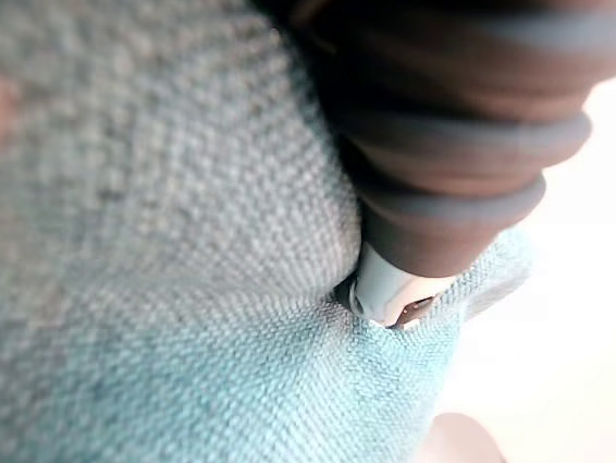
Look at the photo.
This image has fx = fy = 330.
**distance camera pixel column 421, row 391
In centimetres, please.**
11.0

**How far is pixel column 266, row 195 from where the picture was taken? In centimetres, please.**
6.6

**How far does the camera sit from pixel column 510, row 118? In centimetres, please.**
5.6

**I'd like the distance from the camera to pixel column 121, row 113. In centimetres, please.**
5.0

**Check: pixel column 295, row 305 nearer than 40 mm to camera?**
No.

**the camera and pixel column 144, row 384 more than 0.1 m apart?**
No.

